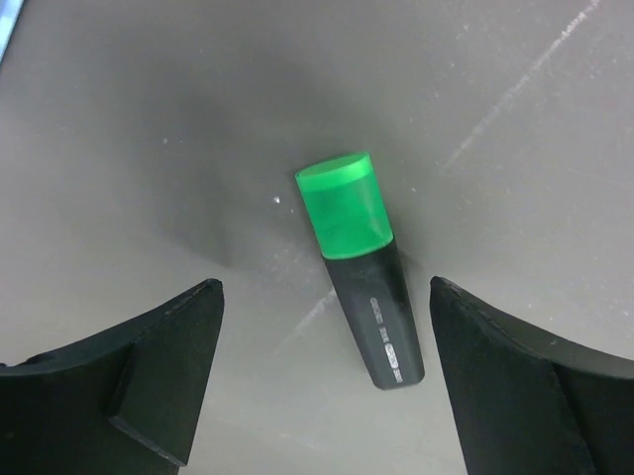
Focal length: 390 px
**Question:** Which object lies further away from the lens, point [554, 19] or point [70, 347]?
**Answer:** point [554, 19]

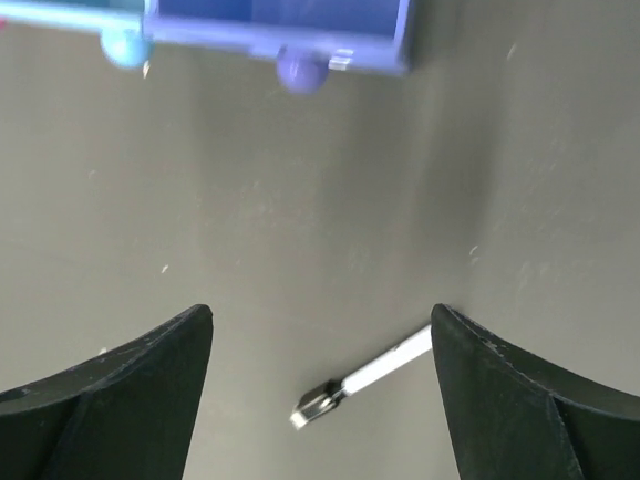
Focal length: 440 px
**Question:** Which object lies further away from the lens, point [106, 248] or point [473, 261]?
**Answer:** point [106, 248]

